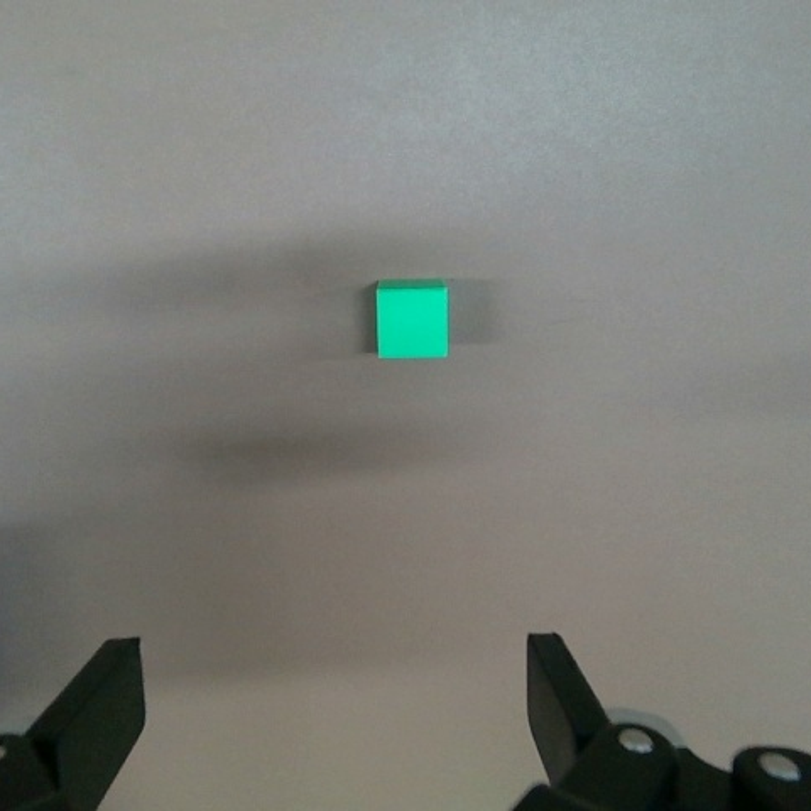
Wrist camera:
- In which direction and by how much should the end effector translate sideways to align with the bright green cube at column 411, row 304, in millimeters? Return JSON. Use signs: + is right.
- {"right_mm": 29}
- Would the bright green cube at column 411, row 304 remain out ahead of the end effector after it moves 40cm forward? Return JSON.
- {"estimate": false}
